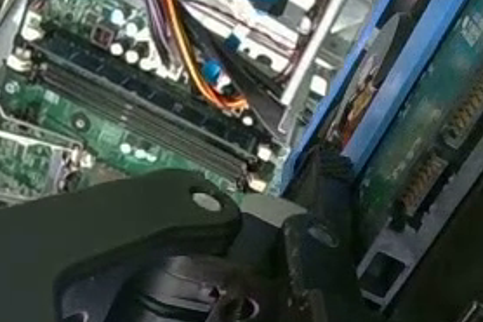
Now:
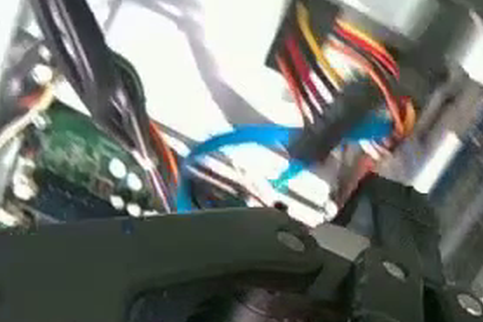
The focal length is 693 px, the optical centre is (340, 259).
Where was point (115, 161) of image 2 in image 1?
[116, 11]
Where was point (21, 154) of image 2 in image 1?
[30, 5]
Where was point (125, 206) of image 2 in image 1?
[124, 53]
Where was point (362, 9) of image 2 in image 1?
out of view
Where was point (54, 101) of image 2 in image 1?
out of view
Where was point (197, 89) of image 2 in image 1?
out of view
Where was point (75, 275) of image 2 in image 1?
on the gripper
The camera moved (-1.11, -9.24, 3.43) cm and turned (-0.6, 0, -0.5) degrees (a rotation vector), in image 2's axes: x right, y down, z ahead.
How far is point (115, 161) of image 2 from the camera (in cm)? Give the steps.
Match in image 1: (116, 11)
Lens distortion: small
Without the rotation = (116, 11) rotated by (0.6, 0, 0.5) degrees = (117, 1)
Shift in y = 1 - 161 = -160 px
Pixels from centre = 1 - 259 = -258 px
Depth = (focal length * move down - pixels from centre * move ahead) / shift = (693 * (-9.24) - (-258) * 3.43) / (-160) = (-6403.32 - (-884.94)) / (-160) = -5518.38 / (-160) = 34.5 cm
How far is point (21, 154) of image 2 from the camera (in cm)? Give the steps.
Match in image 1: (30, 5)
Lens distortion: small
Without the rotation = (30, 5) rotated by (0.6, 0, 0.5) degrees = (31, -6)
Shift in y = -6 - 154 = -160 px
Pixels from centre = -6 - 259 = -265 px
Depth = (focal length * move down - pixels from centre * move ahead) / shift = (693 * (-9.24) - (-265) * 3.43) / (-160) = (-6403.32 - (-908.95)) / (-160) = -5494.37 / (-160) = 34.3 cm
